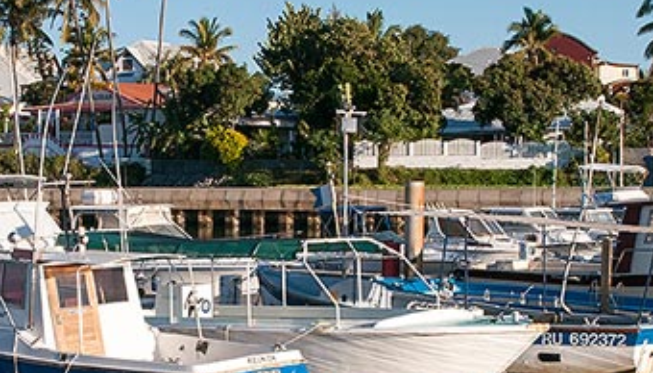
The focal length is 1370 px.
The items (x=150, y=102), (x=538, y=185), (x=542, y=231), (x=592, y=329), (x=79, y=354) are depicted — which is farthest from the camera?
(x=150, y=102)

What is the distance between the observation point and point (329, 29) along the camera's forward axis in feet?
201

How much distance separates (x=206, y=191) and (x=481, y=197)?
12.2 m

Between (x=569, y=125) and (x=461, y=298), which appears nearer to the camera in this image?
(x=461, y=298)

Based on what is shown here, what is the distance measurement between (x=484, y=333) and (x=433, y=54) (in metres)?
47.4

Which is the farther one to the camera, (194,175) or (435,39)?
(435,39)

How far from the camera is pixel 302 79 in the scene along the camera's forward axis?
60899 mm

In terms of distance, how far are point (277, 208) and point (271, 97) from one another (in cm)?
1307

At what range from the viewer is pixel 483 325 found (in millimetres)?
20524

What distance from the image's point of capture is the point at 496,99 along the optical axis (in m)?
63.9

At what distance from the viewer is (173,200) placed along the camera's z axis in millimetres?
58989

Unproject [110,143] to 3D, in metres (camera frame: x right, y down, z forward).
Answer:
(-11.01, -2.22, 69.61)

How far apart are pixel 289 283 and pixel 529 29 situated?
45292mm

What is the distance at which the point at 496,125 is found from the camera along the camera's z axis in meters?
65.8

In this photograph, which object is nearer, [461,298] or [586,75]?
[461,298]

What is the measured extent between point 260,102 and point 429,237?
3278 cm

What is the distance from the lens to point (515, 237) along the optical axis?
34.1 metres

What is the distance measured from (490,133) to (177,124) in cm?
1499

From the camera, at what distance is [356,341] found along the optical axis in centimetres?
2032

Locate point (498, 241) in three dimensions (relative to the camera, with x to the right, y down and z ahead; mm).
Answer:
(4034, 1303, 32748)

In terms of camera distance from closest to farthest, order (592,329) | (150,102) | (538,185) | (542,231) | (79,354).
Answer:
(79,354) < (592,329) < (542,231) < (538,185) < (150,102)

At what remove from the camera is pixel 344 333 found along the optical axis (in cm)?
2030

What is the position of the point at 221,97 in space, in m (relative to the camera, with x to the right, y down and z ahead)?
(-4.88, -4.15, 64.07)
